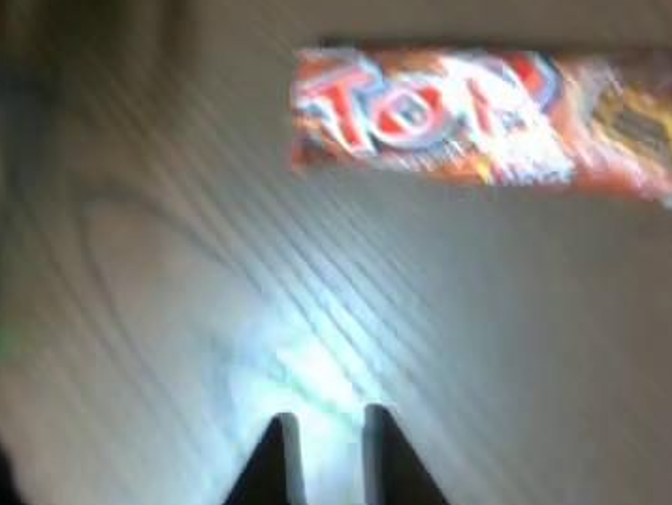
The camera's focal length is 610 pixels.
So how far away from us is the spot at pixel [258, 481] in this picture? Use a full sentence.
By my estimate, the spot at pixel [258, 481] is 2.8 inches from the camera.
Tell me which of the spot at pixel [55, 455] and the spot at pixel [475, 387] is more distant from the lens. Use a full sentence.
Of the pair the spot at pixel [55, 455] and the spot at pixel [475, 387], the one farther out is the spot at pixel [55, 455].
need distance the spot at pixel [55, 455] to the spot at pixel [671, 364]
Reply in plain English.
Straight-line distance, the spot at pixel [55, 455] to the spot at pixel [671, 364]: 11.9 inches.
